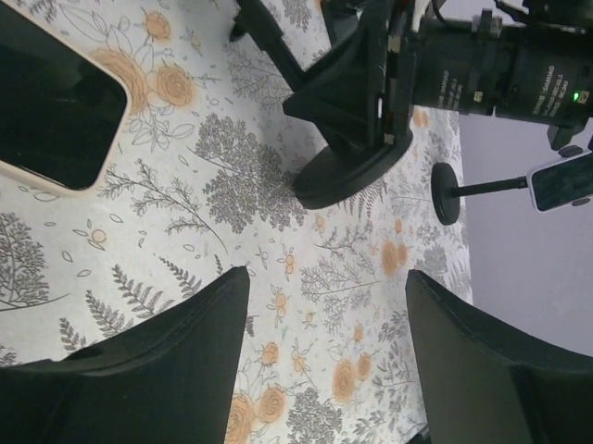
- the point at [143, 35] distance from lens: 26.6 cm
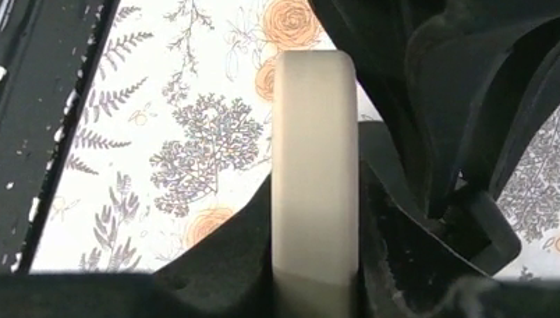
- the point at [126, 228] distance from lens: 39.4 cm
